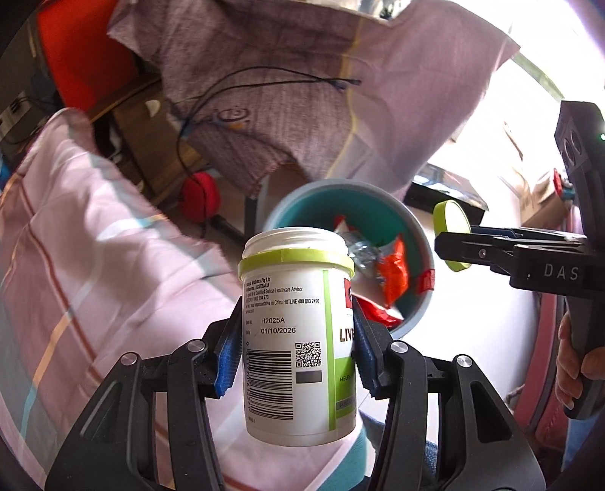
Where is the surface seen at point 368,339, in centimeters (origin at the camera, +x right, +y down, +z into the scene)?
(2.8, 3.6, 8.2)

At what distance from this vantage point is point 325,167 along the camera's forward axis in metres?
0.374

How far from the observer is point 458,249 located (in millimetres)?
122

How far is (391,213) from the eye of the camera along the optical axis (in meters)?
0.326

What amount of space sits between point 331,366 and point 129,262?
0.574 feet

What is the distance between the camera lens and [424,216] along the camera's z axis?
0.872 metres

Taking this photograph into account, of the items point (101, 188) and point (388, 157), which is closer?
point (101, 188)

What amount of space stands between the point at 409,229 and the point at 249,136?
10.78 inches

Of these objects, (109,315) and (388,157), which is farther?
(388,157)

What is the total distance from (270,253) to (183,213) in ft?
2.307

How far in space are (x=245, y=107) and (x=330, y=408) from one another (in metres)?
0.384

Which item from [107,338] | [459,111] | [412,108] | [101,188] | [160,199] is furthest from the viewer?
[160,199]

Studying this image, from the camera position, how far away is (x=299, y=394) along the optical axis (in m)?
0.072

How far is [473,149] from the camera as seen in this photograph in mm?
1214

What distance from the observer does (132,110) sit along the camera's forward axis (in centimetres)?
36.5

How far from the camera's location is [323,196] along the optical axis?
33.1 centimetres

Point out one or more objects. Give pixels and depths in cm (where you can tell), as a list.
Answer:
- open white supplement jar (298, 332): 8.0 cm
- lid (455, 218): 14.7 cm
- pink striped bedsheet (94, 246)

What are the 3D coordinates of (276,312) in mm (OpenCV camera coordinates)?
(-7, 25, 84)
